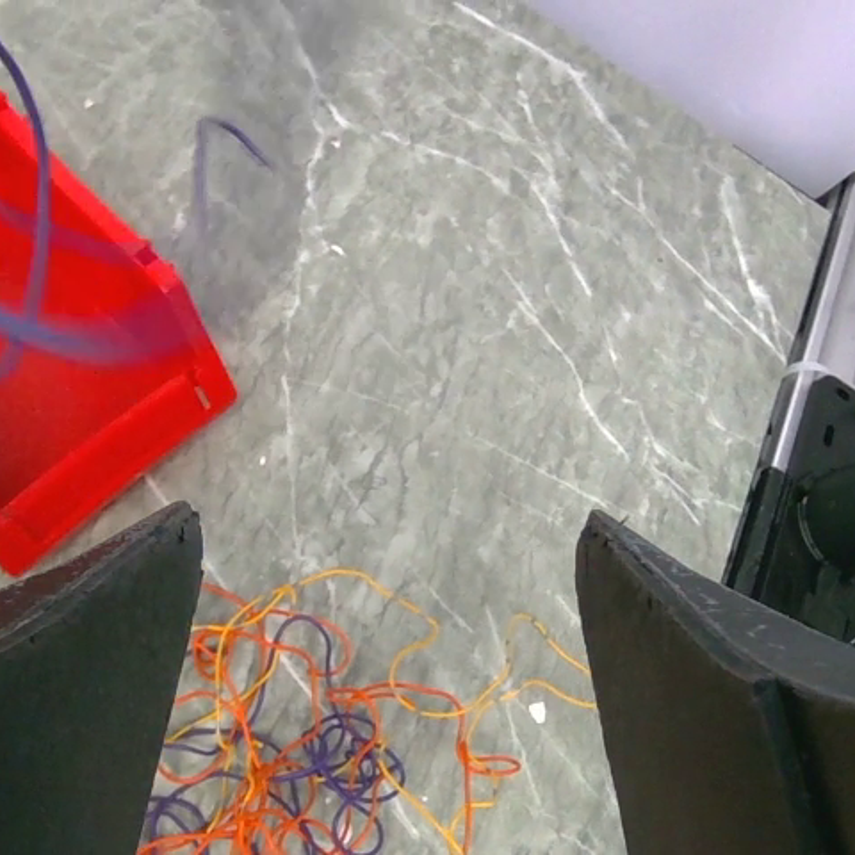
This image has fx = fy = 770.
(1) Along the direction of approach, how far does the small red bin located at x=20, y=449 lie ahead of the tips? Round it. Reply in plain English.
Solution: Looking down the gripper's axis, the fingertips are behind the small red bin located at x=20, y=449 by 13 cm.
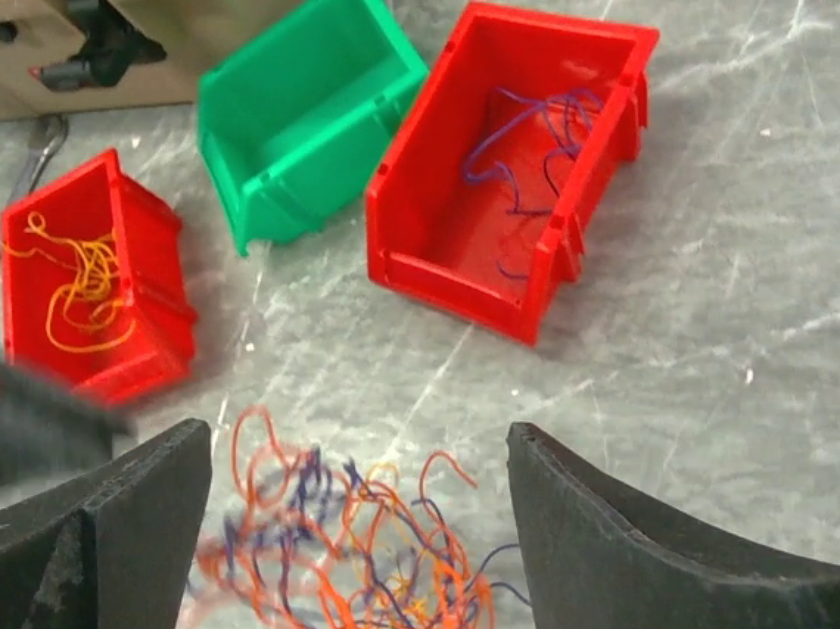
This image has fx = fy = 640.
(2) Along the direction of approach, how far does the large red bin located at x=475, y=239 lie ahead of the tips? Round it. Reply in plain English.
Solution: Looking down the gripper's axis, the fingertips are behind the large red bin located at x=475, y=239 by 26 cm.
